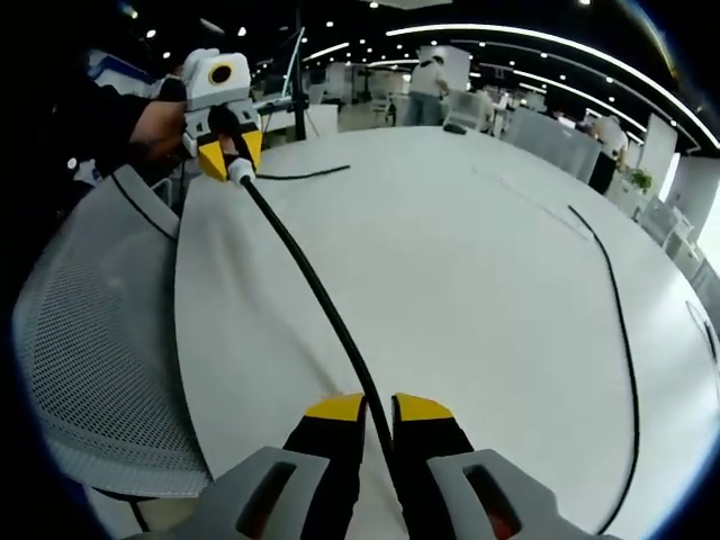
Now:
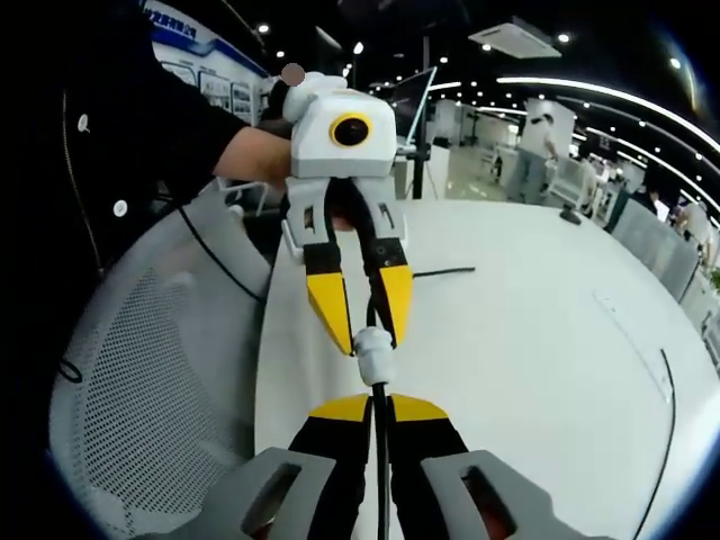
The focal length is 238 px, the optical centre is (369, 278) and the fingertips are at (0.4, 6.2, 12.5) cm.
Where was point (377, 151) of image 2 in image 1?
[238, 82]
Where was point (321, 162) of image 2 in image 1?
[205, 97]
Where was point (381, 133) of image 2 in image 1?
[239, 70]
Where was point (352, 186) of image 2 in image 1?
[225, 108]
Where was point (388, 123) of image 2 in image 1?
[239, 64]
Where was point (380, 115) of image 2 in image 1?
[238, 60]
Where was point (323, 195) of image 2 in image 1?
[203, 116]
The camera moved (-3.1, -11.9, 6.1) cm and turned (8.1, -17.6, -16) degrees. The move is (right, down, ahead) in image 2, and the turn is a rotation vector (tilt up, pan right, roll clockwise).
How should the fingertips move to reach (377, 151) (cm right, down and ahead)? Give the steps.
Match in image 1: (238, 82)
Lens distortion: too large to triangulate
Depth by eye ≈ 15.2 cm
Right of the camera ≈ 0.6 cm
Down from the camera ≈ -9.0 cm
Offset = (right, down, depth) − fingertips = (0.6, -9.0, 15.2) − (0.4, 6.2, 12.5) = (0.2, -15.2, 2.7) cm
Between the fingers? no
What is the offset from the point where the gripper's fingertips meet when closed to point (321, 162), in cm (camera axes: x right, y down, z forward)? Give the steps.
Match in image 1: (205, 97)
Lens distortion: too large to triangulate
Depth by eye ≈ 15.1 cm
Right of the camera ≈ -3.4 cm
Down from the camera ≈ -8.1 cm
Offset = (right, down, depth) − fingertips = (-3.4, -8.1, 15.1) − (0.4, 6.2, 12.5) = (-3.8, -14.3, 2.6) cm
Between the fingers? no
